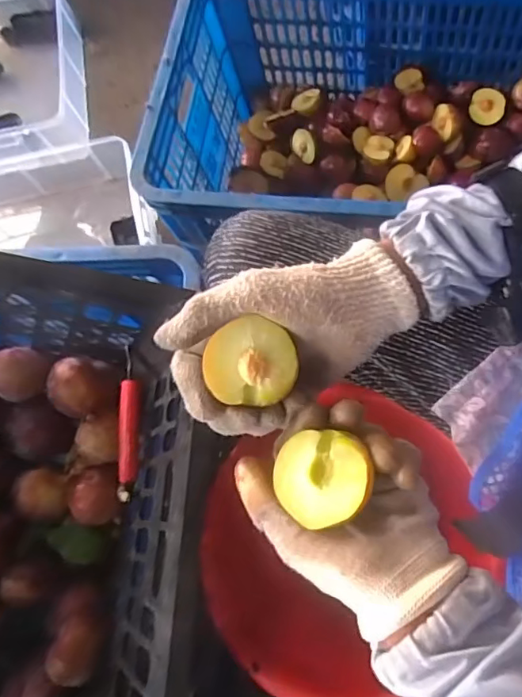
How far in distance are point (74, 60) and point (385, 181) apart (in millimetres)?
637

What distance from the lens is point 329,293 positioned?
27.3 centimetres

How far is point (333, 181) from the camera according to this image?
2.493ft

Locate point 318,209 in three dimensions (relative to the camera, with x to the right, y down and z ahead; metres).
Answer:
(0.067, -0.146, 0.519)

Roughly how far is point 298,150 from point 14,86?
0.618 m

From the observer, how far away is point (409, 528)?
0.259m

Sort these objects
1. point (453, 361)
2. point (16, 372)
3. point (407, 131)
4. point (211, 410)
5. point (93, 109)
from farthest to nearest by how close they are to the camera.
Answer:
point (93, 109)
point (407, 131)
point (16, 372)
point (453, 361)
point (211, 410)

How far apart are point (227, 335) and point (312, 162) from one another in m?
0.566

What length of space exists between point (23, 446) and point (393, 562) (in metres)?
0.414

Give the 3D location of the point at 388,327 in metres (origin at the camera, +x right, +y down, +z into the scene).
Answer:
(0.078, -0.014, 0.289)

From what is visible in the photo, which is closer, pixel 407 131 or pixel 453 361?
pixel 453 361

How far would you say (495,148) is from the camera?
2.298ft

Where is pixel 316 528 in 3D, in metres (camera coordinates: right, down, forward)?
(0.032, 0.086, 0.258)

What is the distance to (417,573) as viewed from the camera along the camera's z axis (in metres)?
0.247

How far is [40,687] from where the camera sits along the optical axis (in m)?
0.514

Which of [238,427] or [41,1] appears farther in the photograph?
[41,1]

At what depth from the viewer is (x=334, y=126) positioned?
75.4cm

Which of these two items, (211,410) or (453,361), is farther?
(453,361)

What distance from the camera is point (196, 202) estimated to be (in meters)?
0.553

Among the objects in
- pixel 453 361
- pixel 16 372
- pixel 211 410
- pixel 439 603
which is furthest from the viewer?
pixel 16 372

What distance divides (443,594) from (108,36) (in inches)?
46.47

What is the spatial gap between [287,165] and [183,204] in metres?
0.316

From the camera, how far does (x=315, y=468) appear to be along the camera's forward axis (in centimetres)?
26.9
